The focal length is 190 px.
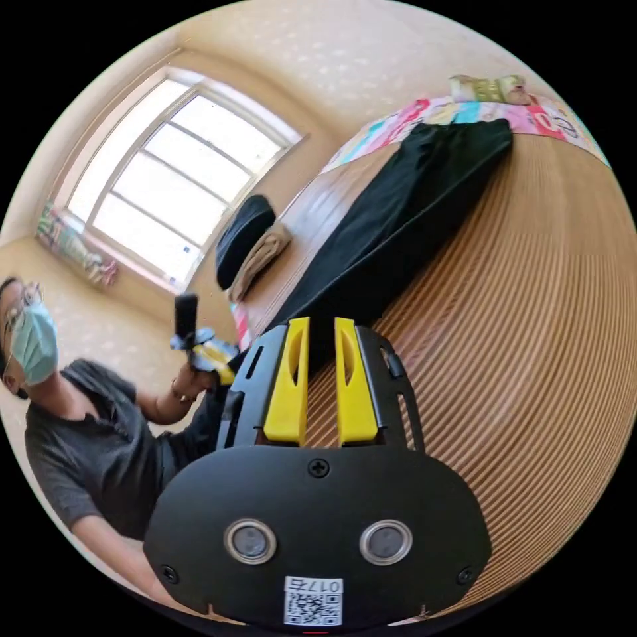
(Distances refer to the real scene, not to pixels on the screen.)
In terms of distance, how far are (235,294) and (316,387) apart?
707 millimetres

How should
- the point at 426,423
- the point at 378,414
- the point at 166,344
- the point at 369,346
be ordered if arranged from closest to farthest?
the point at 378,414 → the point at 369,346 → the point at 426,423 → the point at 166,344

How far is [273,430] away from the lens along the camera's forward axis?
6.0cm

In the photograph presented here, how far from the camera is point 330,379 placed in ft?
0.975

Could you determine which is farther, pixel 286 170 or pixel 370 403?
pixel 286 170

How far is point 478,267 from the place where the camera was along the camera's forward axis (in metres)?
0.190

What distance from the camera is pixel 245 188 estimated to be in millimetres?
1491

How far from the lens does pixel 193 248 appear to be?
1.533 metres

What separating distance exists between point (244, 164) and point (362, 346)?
2234 mm

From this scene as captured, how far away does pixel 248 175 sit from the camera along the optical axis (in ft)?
4.815

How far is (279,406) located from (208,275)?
1.974 m

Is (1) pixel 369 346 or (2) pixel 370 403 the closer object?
(2) pixel 370 403

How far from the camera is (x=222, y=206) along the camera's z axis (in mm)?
1512

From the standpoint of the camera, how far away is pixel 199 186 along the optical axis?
1.312 metres

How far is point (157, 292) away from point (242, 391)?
2.080 metres

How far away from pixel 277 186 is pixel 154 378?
6.313ft

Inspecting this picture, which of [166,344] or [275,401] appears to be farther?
[166,344]

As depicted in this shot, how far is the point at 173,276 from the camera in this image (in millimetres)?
1545

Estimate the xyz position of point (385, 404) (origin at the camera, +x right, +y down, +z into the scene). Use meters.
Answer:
(0.027, 0.032, 0.068)

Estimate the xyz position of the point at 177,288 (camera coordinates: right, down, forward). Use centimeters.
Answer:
(-144.2, -37.0, 155.9)

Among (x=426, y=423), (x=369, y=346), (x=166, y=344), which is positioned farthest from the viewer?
(x=166, y=344)

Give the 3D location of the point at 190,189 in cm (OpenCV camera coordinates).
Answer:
(-127.3, -134.0, 129.5)

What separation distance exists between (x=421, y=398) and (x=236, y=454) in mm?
208
